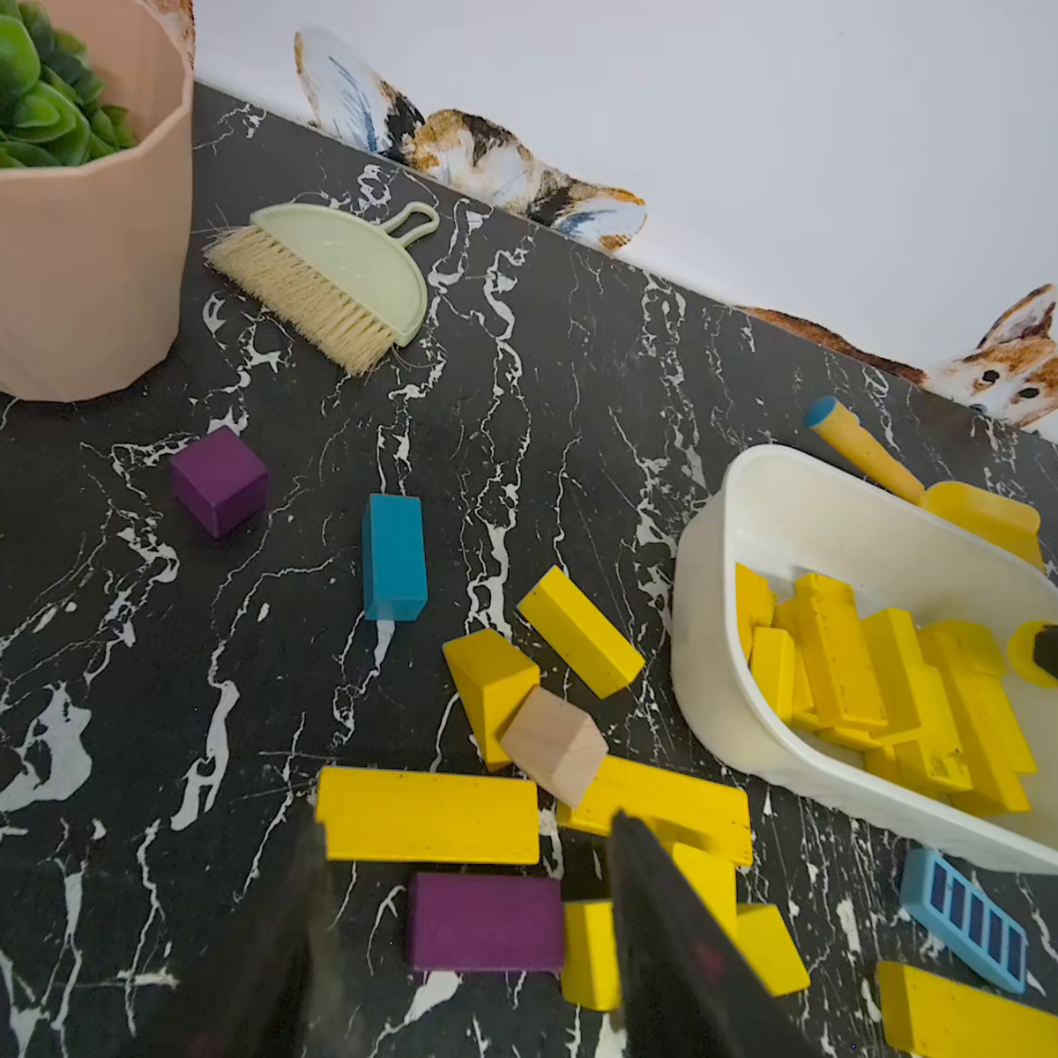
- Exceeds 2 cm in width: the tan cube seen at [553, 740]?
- yep
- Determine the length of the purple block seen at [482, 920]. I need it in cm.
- 5.9 cm
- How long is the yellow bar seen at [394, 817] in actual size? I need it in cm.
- 8.9 cm
